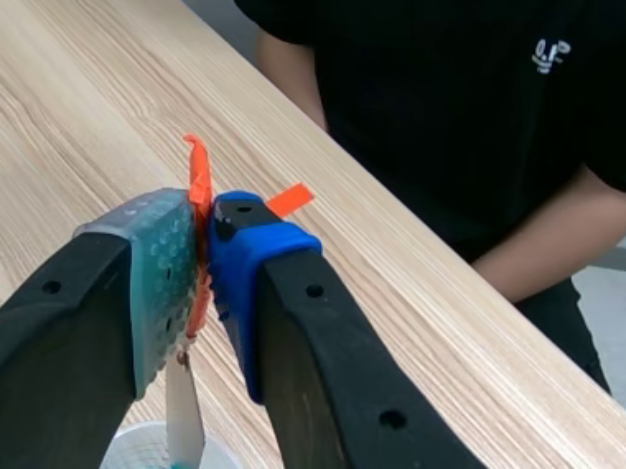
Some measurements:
The distance between the lens and pixel (384,436) is 6.6 centimetres.
A string stretched from pixel (178,140) to pixel (353,25) would measure 20.9 centimetres.
From the look of it, pixel (623,152) is 59.8 centimetres from the camera.
The distance between the camera and pixel (221,384) comes out to 44.7 centimetres.
Pixel (384,436) and pixel (310,84) sit about 69.0 centimetres from each other.
Comparing pixel (310,84) with pixel (259,385), the nearer to the camera is pixel (259,385).
